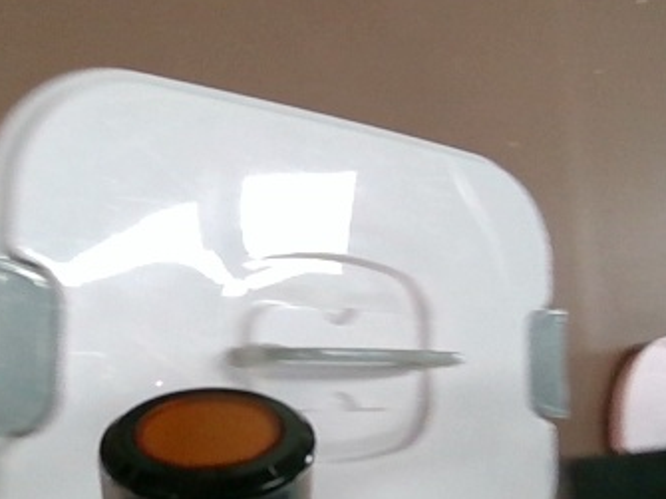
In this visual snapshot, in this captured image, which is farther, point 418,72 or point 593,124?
point 593,124

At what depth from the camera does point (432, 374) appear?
15.89 inches

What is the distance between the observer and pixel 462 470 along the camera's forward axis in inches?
16.00

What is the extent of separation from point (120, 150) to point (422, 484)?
221 mm

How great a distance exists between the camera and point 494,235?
0.446 metres

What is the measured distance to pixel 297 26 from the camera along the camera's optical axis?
574mm

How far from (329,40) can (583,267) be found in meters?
0.332

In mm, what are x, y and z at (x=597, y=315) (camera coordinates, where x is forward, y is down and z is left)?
(749, 63, -248)

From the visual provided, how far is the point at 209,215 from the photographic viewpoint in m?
0.333

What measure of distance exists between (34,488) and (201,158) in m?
0.152

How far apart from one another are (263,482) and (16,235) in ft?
0.643

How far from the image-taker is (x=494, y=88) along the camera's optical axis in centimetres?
69.8

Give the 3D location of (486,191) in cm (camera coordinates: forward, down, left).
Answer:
(44.7, -3.2, -8.5)

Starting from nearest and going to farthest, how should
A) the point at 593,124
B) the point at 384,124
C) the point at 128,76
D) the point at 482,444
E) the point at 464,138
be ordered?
the point at 128,76 < the point at 482,444 < the point at 384,124 < the point at 464,138 < the point at 593,124

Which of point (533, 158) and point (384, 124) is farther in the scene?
point (533, 158)

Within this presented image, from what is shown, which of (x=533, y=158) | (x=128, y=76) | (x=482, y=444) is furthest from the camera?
(x=533, y=158)

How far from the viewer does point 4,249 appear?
27.8 cm

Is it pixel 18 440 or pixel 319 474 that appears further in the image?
pixel 319 474

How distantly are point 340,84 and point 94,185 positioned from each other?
12.73 inches

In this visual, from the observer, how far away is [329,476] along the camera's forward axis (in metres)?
0.353

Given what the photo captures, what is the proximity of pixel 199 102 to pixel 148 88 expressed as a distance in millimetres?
25

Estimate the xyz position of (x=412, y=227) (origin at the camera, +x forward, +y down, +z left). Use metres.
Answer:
(0.408, -0.011, -0.040)

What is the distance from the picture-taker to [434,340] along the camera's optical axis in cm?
40.7
